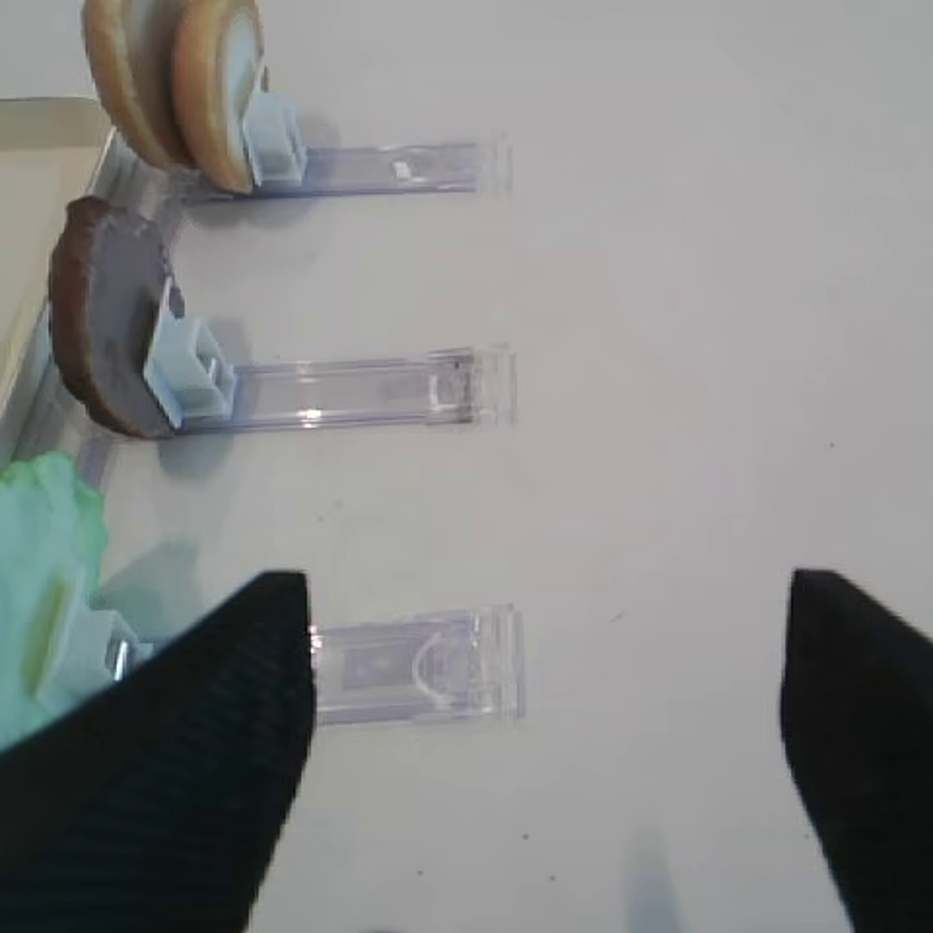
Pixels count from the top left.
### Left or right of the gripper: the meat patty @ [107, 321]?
My answer: left.

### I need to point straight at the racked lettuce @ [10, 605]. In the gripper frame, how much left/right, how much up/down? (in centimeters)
Move the gripper 15.2cm to the left and 7.6cm down.

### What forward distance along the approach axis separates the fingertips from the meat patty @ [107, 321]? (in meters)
Still 0.228m.

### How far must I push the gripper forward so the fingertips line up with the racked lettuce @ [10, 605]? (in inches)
5.2in from the fingertips.

